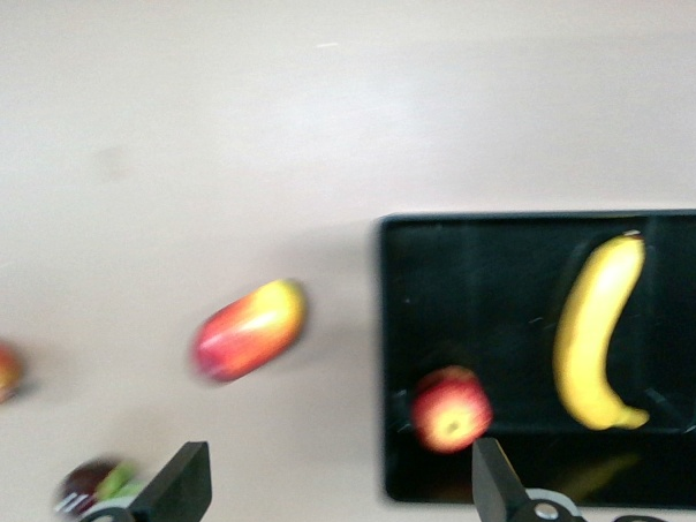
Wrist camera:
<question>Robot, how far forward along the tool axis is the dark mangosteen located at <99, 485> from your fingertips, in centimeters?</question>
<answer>27.7 centimeters.</answer>
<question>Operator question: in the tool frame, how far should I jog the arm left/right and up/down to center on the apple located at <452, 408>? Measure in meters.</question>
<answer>0.081 meters right, 0.070 meters down.</answer>
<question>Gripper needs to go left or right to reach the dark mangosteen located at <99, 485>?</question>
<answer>Left.</answer>
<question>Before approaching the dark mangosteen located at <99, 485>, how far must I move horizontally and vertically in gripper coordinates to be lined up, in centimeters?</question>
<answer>27.1 centimeters left, 17.3 centimeters down.</answer>
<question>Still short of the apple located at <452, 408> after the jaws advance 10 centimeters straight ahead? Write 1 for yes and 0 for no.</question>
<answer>1</answer>
